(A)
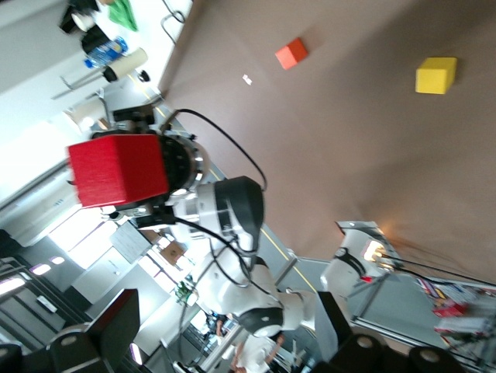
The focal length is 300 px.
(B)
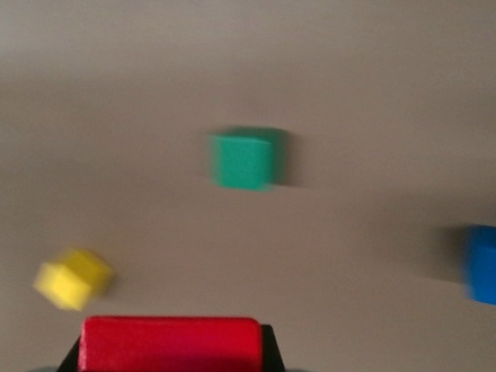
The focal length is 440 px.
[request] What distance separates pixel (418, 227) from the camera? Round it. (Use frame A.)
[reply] 93 cm
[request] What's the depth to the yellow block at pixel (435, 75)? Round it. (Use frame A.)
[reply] 55 cm
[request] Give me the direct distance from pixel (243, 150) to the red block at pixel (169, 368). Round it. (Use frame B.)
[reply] 30 cm
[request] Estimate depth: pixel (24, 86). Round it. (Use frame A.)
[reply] 232 cm
